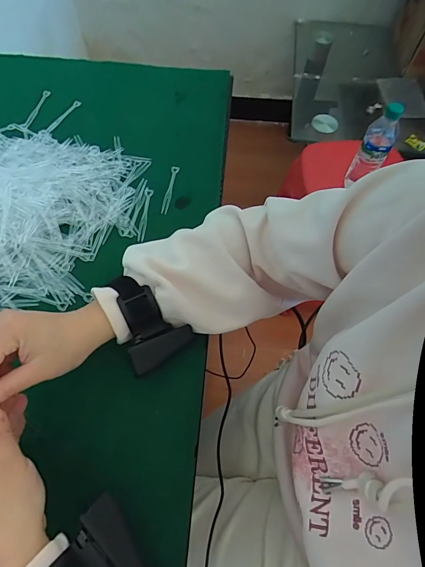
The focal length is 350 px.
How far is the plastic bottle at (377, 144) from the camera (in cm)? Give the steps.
Edges: (391, 102), (350, 185)
Actual span ~ 21.4 cm
Span in pixels = sqrt((391 - 350)**2 + (185 - 102)**2) = 93 px
Distance from the camera = focal length * actual span / span in pixels = 350 * 21.4 / 93 = 80.5 cm
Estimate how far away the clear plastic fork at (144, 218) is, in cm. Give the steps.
Edges: (149, 189), (139, 241)
Actual span ~ 7.4 cm
Span in pixels = sqrt((149 - 139)**2 + (241 - 189)**2) = 53 px
Distance from the camera = focal length * actual span / span in pixels = 350 * 7.4 / 53 = 48.9 cm
